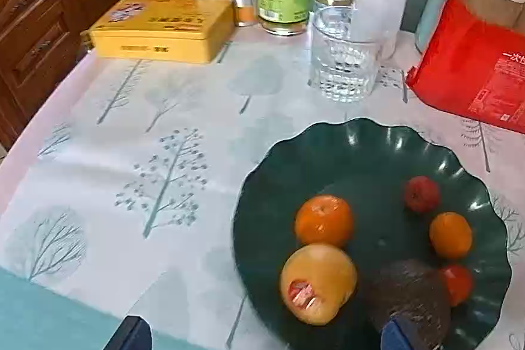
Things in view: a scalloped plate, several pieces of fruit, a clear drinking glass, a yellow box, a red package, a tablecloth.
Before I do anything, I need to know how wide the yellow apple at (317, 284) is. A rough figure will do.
About 6 centimeters.
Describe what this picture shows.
A dark green scalloped plate holding several pieces of fruit sits on a table with a tree-patterned cloth, with a yellow box, a clear glass and a red package behind it.
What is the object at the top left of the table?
It is a yellow box.
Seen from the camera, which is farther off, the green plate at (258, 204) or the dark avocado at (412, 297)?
The green plate.
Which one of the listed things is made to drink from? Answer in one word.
Glass
